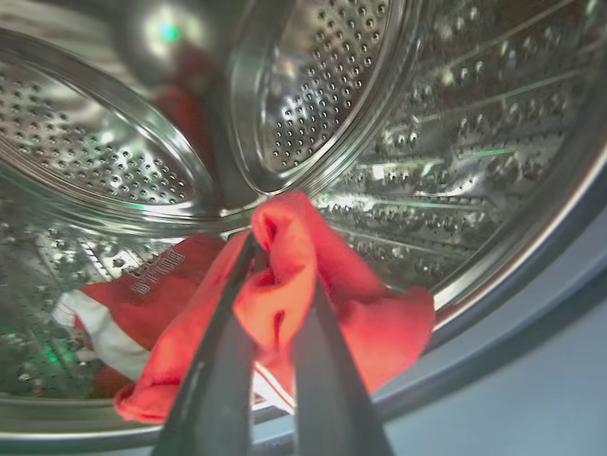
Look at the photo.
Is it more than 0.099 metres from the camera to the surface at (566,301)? Yes.
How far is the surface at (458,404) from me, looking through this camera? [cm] ~17.6 centimetres.
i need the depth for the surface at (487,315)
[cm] ~17.7 centimetres.
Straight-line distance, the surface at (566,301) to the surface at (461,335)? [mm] ~57 millimetres.
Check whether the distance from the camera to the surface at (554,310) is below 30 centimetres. Yes.
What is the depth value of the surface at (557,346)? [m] ~0.145 metres.
